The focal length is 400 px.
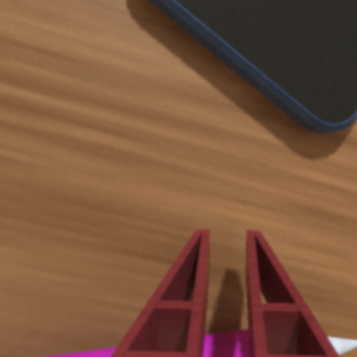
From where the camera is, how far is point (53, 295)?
0.096m

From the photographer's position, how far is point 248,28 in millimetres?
91

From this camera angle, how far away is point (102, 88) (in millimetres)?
95

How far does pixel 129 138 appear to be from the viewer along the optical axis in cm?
9.6

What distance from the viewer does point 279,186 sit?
101 millimetres

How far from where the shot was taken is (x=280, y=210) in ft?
0.334

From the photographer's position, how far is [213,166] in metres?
0.099

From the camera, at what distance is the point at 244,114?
0.100m

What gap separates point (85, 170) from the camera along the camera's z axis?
0.095 m
